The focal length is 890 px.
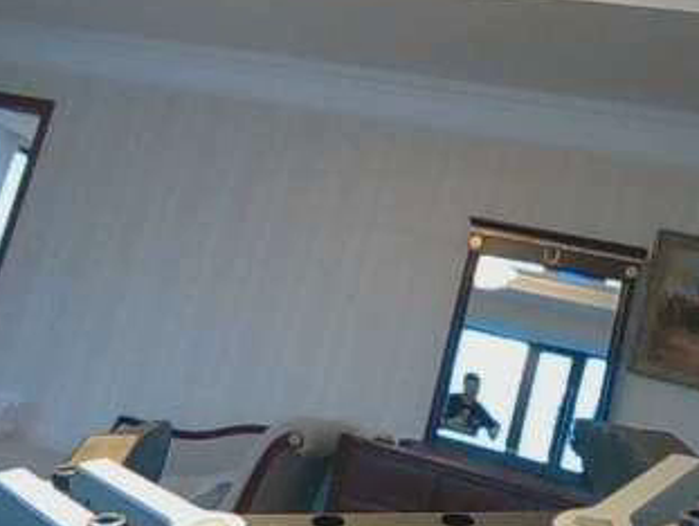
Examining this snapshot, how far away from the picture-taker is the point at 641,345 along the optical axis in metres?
3.588

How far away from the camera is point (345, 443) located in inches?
131.96

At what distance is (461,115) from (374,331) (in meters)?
1.049

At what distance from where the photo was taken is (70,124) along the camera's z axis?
179.43 inches

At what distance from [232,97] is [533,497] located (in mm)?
2380

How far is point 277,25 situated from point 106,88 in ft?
3.824

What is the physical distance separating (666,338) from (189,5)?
2.471 metres

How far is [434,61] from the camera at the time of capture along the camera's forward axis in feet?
12.507

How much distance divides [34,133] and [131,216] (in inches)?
31.34

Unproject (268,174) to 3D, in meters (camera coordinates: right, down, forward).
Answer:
(-0.389, -0.425, 4.194)

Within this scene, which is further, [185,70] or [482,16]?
[185,70]

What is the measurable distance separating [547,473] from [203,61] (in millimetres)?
2544

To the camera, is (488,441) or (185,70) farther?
(185,70)

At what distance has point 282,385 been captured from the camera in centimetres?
396.5

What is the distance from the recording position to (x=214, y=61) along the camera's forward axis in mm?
4399

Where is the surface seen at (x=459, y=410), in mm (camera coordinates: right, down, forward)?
(452, 607, 3702)

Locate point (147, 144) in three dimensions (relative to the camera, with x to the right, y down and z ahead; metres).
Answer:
(-1.021, -0.596, 4.409)

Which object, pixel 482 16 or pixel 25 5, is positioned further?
pixel 25 5

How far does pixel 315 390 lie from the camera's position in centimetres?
391.8

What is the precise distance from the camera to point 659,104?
12.048ft

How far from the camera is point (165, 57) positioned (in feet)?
14.713
